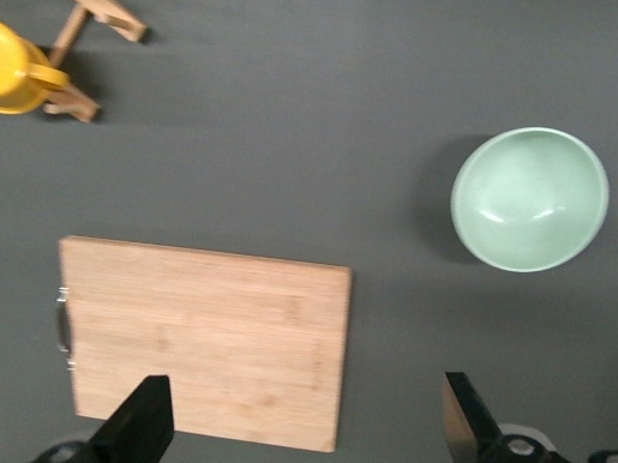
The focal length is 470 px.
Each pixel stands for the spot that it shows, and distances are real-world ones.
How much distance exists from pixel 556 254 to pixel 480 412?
1.168ft

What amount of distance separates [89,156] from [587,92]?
51.8 cm

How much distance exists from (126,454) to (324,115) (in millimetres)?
394

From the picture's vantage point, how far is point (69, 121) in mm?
517

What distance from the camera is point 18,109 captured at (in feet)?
1.53

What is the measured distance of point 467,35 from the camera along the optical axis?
1.403ft

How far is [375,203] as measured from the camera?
1.593 feet

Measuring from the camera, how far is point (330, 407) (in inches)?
21.57

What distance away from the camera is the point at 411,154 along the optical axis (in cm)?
46.6

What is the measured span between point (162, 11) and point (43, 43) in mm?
134

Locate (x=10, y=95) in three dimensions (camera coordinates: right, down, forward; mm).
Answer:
(-262, -120, 422)

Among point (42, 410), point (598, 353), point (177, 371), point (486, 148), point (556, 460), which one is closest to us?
point (556, 460)

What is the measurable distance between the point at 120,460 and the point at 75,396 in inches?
22.72

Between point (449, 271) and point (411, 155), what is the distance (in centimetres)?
13.2

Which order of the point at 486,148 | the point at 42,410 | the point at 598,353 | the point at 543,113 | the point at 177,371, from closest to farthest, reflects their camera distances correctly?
the point at 486,148
the point at 543,113
the point at 598,353
the point at 177,371
the point at 42,410

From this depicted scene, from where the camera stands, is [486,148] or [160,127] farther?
[160,127]

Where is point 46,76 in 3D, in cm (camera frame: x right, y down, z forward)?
(-23.7, -14.1, 43.2)

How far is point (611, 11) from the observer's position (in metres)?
0.40

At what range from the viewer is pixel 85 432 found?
0.63 meters

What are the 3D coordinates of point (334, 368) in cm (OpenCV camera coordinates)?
(3.0, 15.7, 53.2)

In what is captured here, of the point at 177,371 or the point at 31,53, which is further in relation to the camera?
the point at 177,371

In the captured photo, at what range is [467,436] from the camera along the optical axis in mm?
120

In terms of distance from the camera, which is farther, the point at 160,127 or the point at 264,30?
the point at 160,127
